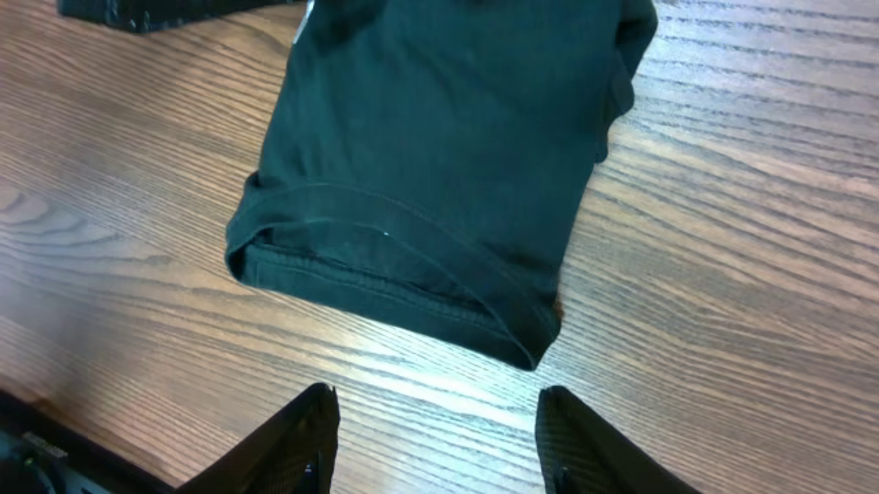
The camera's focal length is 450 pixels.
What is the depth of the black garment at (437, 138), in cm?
22.2
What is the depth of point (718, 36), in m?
0.184
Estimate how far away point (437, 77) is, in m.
0.203
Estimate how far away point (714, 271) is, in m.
0.205
